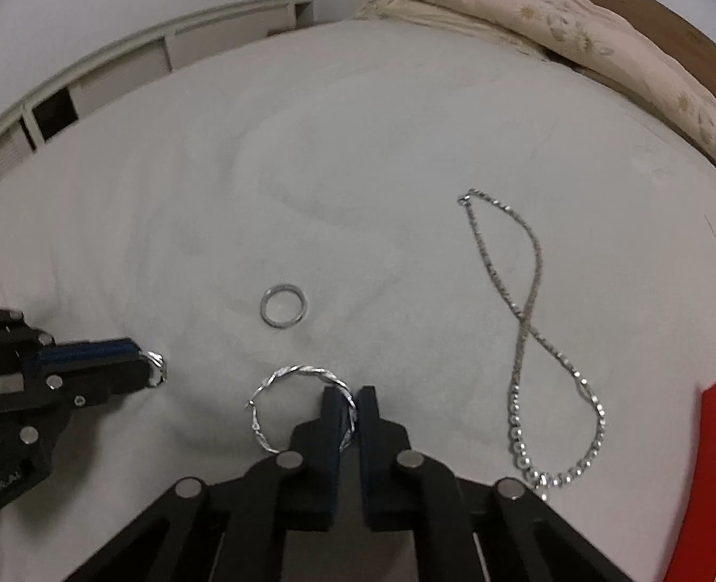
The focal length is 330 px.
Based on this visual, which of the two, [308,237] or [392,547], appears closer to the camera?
[392,547]

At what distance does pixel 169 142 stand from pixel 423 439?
0.318 metres

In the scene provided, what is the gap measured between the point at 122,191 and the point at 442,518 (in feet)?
0.940

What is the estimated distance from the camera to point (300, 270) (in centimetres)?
15.1

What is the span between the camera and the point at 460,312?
0.138m

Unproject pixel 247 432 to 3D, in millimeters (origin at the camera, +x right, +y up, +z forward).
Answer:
(-40, -50, 105)

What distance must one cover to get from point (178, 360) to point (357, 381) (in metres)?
0.076

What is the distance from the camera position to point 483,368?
0.122m

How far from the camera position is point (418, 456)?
0.252 ft

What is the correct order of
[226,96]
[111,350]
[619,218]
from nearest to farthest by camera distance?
[111,350] < [619,218] < [226,96]

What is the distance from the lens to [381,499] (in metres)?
0.066

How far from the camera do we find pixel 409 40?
599mm

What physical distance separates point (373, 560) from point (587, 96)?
0.799 m

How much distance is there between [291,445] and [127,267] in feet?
0.476

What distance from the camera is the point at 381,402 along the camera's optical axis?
114 millimetres

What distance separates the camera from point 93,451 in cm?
9.2

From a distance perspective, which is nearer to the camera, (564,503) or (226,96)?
(564,503)

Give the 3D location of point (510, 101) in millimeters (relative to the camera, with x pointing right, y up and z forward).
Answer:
(193, 242, 333)

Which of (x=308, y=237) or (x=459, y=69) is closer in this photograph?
(x=308, y=237)

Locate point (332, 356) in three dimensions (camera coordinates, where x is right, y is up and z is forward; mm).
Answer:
(-10, -25, 125)

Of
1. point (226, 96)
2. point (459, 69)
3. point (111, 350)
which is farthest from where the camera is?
point (459, 69)

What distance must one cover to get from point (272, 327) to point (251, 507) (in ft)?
0.274

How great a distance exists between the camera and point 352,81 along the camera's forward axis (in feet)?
1.109
